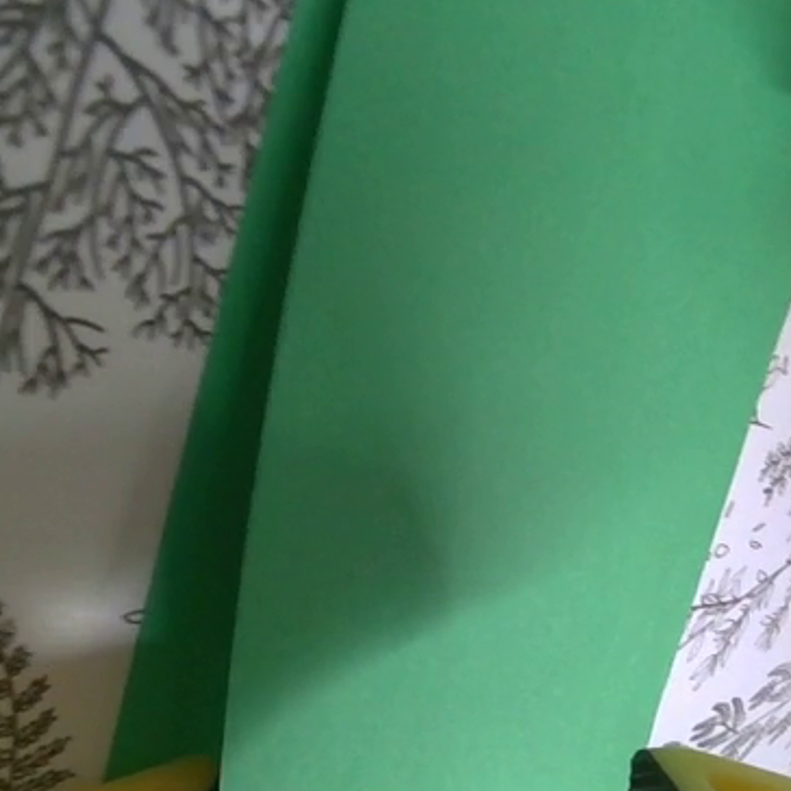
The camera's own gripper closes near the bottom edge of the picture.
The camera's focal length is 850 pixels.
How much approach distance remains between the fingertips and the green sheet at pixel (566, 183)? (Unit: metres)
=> Still 0.028 metres.
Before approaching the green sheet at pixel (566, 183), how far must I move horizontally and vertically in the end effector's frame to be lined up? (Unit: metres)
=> Go 0.013 metres right and 0.060 metres up.
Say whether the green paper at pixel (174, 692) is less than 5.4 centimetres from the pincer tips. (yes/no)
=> Yes.
